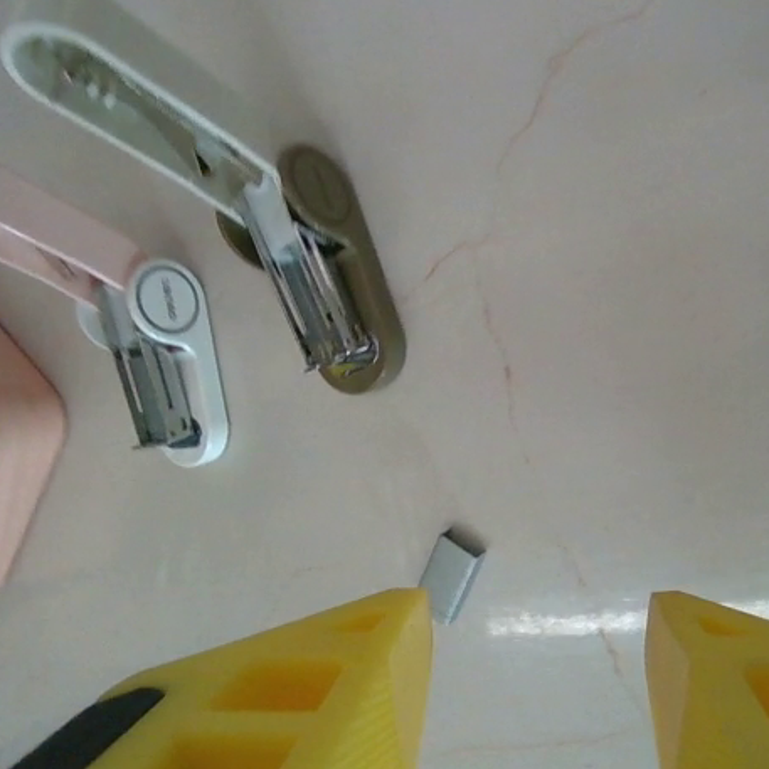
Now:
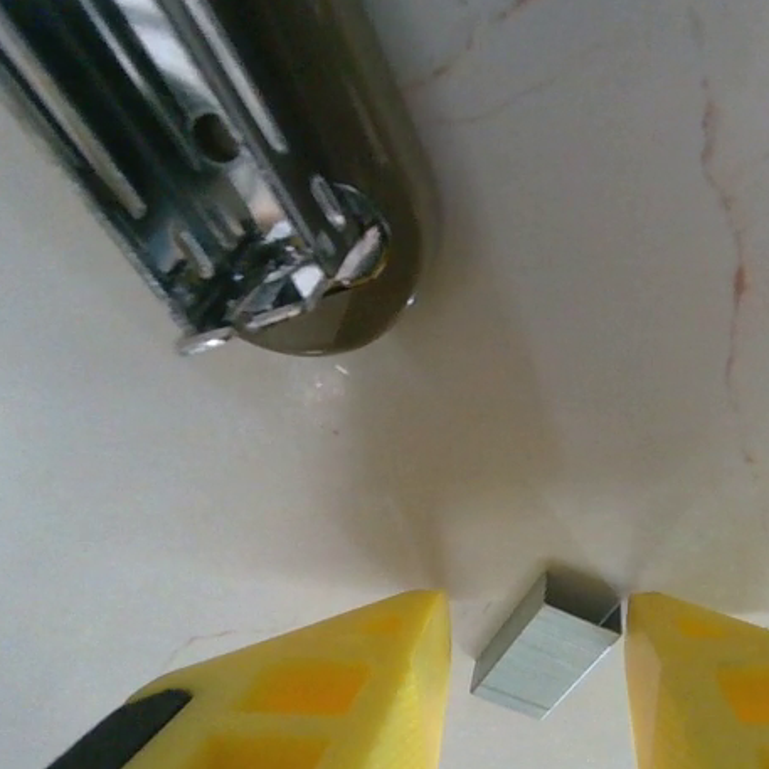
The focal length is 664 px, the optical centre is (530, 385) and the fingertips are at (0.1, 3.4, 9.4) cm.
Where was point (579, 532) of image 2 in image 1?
[464, 502]
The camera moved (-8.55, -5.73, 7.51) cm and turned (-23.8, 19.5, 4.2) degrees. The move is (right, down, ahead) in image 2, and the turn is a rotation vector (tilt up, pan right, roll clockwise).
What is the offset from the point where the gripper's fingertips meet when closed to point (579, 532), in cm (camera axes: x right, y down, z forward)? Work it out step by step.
In image 1: (464, 502)
Lens distortion: small
With the camera's turn undone = (464, 502) rotated by (23.8, -19.5, -4.2) degrees = (211, 231)
Disparity in x = 211 - 579 = -368 px
Pixels from centre = 211 - 530 = -319 px
Depth = (focal length · move right - pixels from centre · move ahead) / disparity = (664 · (-8.55) - (-319) · 7.51) / (-368) = (-5677.2 - (-2395.69)) / (-368) = -3281.51 / (-368) = 8.9 cm
Right of the camera = (x - centre x) · depth / focal length = (579 - 530) · 8.9 / 664 = 0.7 cm
Down from the camera = (y - centre y) · depth / focal length = (532 - 385) · 8.9 / 664 = 2.0 cm
Offset = (right, down, depth) - fingertips = (0.7, 2.0, 8.9) - (0.1, 3.4, 9.4) = (0.6, -1.4, -0.5) cm
Between the fingers? maybe
